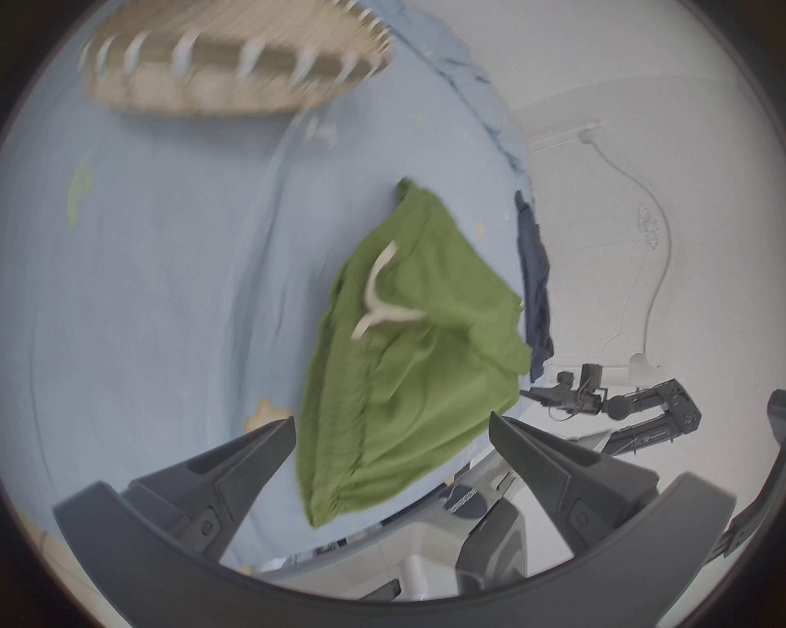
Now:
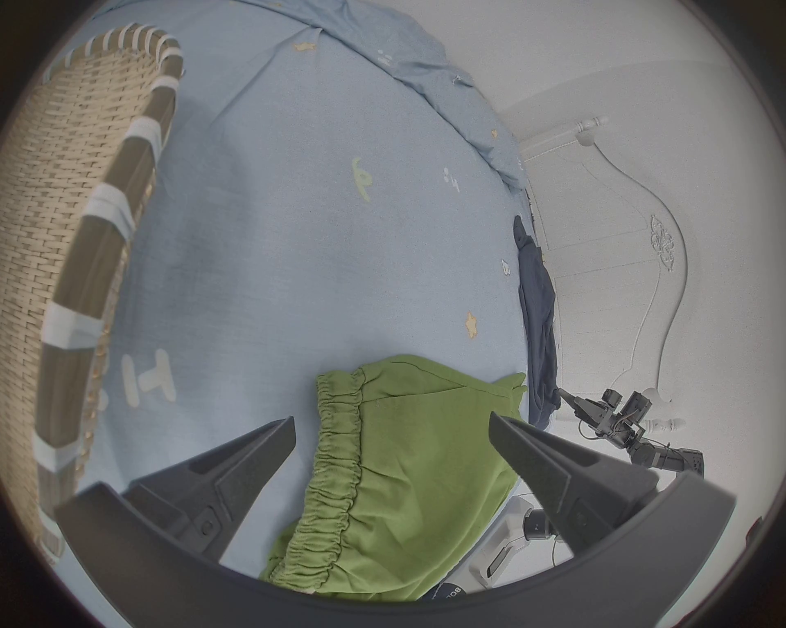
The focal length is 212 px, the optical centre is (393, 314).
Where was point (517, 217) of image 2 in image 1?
[519, 191]
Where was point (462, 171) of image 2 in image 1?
[476, 140]
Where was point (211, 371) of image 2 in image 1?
[352, 152]
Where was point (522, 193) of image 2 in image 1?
[525, 175]
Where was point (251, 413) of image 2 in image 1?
[366, 181]
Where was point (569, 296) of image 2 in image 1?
[562, 269]
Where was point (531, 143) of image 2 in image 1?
[538, 140]
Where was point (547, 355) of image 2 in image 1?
[542, 308]
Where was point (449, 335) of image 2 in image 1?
[467, 222]
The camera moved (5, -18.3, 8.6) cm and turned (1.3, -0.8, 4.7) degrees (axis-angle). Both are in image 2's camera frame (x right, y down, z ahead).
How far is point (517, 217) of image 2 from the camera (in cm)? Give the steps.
In image 1: (519, 191)
Lens distortion: too large to triangulate
Estimated depth ≈ 59.7 cm
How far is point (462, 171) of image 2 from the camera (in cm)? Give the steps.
In image 1: (476, 140)
Lens distortion: too large to triangulate
Estimated depth ≈ 36.0 cm
